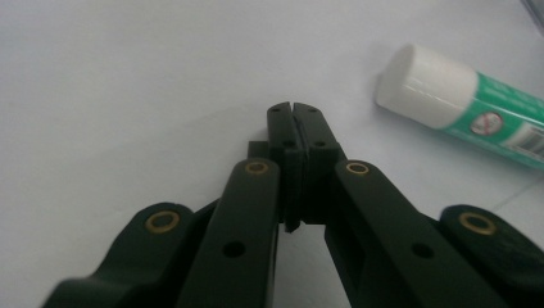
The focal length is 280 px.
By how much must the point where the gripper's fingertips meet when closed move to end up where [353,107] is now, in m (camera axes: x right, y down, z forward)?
(0.030, -0.015, 0.010)

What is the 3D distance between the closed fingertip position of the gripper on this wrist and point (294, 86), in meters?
0.025

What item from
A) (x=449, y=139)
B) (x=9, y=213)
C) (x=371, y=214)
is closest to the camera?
(x=371, y=214)

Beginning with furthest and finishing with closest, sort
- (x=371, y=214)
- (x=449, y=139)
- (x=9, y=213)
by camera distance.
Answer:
1. (x=449, y=139)
2. (x=9, y=213)
3. (x=371, y=214)

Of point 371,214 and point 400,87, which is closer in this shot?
point 371,214

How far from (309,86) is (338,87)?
0.041 ft

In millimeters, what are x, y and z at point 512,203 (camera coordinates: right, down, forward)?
(105, 22, 121)

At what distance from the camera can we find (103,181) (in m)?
0.097

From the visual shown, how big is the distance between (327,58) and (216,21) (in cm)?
4.9

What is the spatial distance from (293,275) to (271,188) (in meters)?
0.048

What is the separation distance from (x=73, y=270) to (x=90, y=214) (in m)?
0.018

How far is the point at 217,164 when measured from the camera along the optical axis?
104 millimetres

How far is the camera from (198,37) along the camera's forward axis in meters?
0.112

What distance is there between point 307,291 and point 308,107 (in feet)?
0.229

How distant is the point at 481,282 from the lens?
47mm

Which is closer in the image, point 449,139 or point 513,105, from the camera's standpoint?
point 513,105

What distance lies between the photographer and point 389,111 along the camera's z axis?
12.0 centimetres

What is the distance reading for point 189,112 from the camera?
0.106 metres

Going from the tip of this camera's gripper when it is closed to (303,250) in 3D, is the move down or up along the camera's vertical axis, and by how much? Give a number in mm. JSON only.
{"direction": "down", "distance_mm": 41}

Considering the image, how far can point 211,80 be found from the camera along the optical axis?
11.0 centimetres

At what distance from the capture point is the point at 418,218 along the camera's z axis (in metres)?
0.061

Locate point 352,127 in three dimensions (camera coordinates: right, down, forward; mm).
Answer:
(33, -11, 116)

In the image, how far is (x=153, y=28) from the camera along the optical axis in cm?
11.0

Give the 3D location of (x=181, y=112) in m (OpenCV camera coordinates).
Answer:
(-0.035, -0.016, 0.106)

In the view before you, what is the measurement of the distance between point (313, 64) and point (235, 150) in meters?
0.050

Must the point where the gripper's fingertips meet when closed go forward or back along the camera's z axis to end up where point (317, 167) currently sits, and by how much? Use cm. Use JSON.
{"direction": "back", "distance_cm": 2.5}
